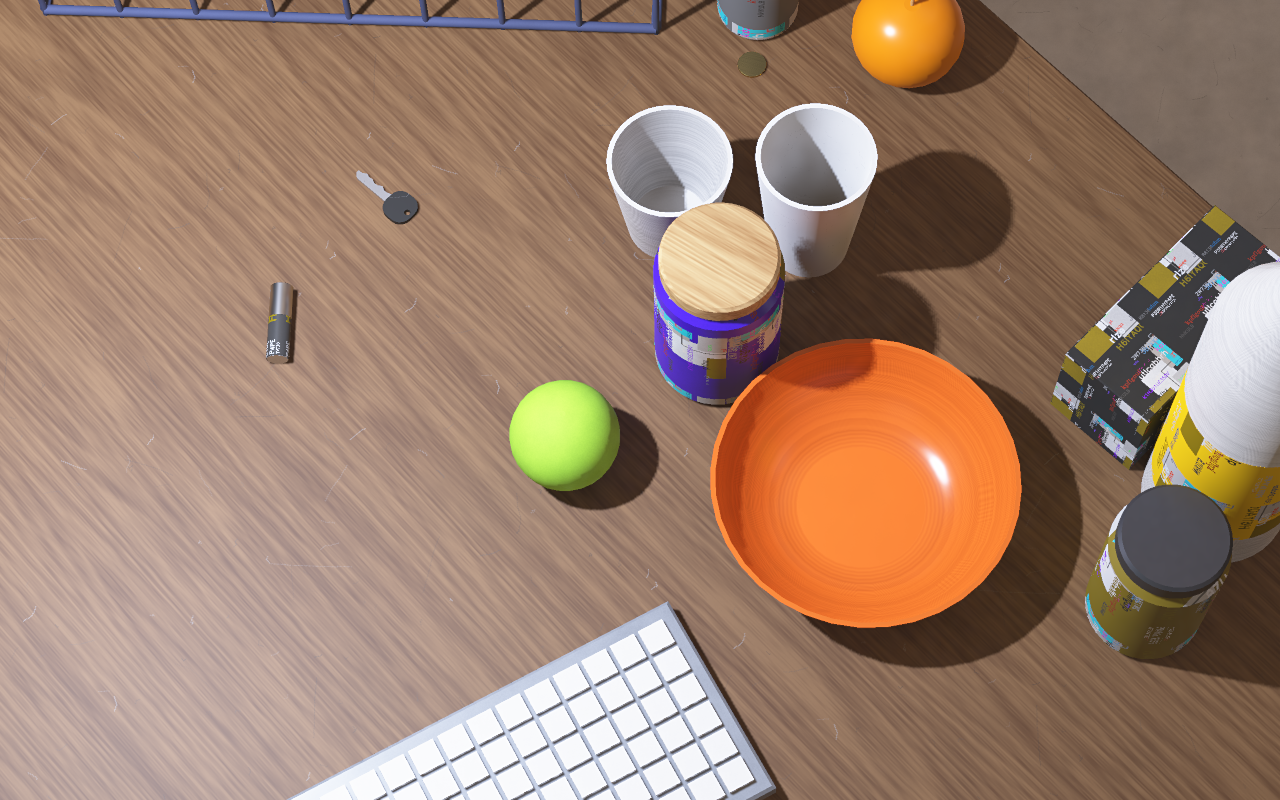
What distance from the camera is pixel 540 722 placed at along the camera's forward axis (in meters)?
1.59

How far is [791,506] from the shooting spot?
165.2cm

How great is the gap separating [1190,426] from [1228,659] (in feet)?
0.58

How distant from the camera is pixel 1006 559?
5.386ft

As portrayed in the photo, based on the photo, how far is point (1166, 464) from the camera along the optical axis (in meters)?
1.58

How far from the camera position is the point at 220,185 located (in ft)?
5.74

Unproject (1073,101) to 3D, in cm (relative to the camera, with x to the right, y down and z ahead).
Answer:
(28.1, -19.3, 176.5)

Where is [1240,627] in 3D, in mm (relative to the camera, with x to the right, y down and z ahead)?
(357, 135, 1623)

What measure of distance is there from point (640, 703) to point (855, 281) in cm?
31.1

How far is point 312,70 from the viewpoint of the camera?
1782mm

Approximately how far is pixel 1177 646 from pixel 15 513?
70.3 centimetres

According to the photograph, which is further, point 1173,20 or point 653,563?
point 1173,20

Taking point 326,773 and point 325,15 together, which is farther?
point 325,15

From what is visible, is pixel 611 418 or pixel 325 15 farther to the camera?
pixel 325 15

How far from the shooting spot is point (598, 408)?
1.62 m

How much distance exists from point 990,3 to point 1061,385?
120.6 centimetres

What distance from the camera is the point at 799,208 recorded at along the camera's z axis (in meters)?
1.61
